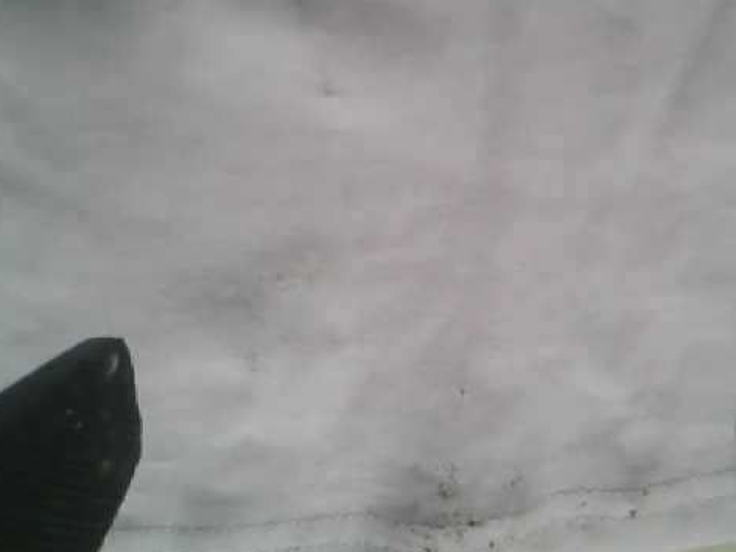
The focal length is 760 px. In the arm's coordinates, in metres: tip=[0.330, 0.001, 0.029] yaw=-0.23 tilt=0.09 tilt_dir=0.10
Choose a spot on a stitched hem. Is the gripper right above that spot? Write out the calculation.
Stitched hem: pixel (410, 527)
Going straight down, the gripper lands at: (425, 276)
Offset right in the image: about -0.002 m
Offset up in the image: about -0.063 m
Image right, in the arm's axes = (cos(yaw), sin(yaw)) = (cos(-0.23), sin(-0.23)) = (0.974, -0.228)
Image up, in the arm's axes = (-sin(yaw), cos(yaw)) = (0.228, 0.974)
Move = offset right * image right + offset up * image up = -0.002 * (0.974, -0.228) + (-0.063) * (0.228, 0.974) = (-0.016, -0.061) m
New position = tip + move = (0.330, 0.001) + (-0.016, -0.061) = (0.314, -0.060) m
Length of the move = sqrt((-0.016)^2 + (-0.061)^2) = 0.063 m
Lined up (within 0.02 m)? 0.063 >= 0.02, so no
